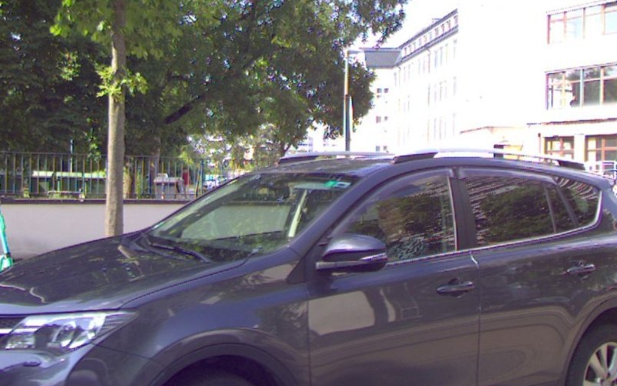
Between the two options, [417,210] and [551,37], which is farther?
[551,37]

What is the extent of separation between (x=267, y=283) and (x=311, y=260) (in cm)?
28

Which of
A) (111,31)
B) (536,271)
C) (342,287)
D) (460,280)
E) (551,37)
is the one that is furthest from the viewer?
(551,37)

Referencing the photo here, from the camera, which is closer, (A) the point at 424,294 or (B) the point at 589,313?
(A) the point at 424,294

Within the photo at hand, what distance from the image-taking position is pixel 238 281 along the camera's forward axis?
10.7ft

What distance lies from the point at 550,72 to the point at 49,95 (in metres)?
42.2

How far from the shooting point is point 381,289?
145 inches

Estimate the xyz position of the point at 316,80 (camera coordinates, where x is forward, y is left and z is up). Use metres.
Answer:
(22.44, -0.20, 3.17)

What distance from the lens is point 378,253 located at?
353 cm

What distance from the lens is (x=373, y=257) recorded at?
3459 millimetres

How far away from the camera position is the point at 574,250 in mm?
4520

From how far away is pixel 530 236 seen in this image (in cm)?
437

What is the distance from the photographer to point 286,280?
343 centimetres

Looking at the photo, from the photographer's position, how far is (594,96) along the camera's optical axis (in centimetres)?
4986

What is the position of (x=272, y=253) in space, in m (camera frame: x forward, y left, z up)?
(3.49, 0.17, -0.27)

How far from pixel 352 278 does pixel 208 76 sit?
18.7m

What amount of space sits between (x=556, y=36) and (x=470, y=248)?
51.0 m

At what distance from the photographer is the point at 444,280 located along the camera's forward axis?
151 inches

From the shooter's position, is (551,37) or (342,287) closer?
(342,287)

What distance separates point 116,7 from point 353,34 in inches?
545

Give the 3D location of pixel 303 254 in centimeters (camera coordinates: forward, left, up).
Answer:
(349, 4, -27)

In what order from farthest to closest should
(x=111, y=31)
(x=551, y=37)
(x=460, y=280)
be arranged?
(x=551, y=37)
(x=111, y=31)
(x=460, y=280)

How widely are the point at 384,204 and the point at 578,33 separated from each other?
166ft
